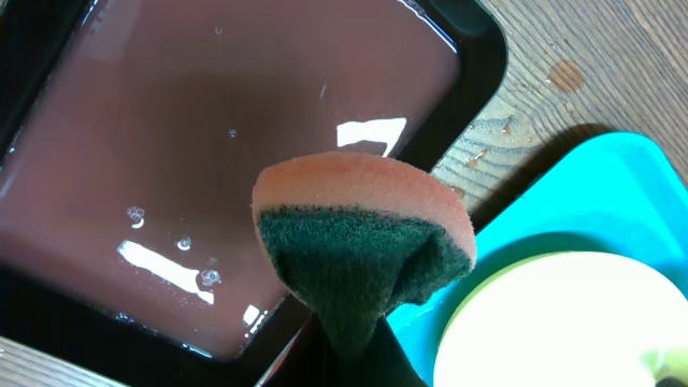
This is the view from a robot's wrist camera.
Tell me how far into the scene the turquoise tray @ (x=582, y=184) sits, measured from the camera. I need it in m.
0.24 metres.
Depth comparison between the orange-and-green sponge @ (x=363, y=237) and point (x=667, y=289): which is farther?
Point (x=667, y=289).
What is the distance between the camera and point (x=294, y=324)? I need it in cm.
23 centimetres.
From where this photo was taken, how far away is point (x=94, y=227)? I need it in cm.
20 centimetres.
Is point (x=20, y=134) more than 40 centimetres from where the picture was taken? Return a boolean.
False
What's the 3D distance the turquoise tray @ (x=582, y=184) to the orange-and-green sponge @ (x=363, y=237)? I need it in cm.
23 centimetres.
